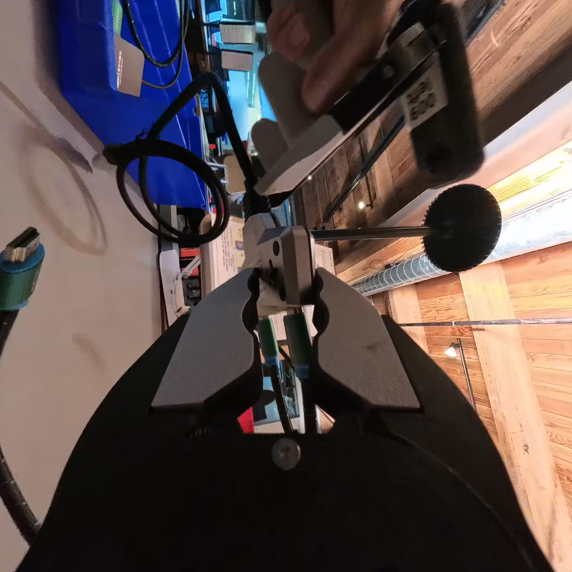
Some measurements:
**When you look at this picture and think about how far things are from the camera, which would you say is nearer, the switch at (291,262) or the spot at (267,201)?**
switch at (291,262)

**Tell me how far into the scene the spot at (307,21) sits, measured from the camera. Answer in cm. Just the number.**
12.6

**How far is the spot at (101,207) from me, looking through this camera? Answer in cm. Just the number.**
28.9

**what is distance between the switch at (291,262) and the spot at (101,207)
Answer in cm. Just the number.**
29.8

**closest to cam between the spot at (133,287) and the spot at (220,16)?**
spot at (133,287)

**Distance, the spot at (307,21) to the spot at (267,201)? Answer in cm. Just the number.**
9.3

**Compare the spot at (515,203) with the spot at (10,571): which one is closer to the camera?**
spot at (10,571)

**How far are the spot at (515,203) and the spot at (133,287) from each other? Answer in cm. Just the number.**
247.8

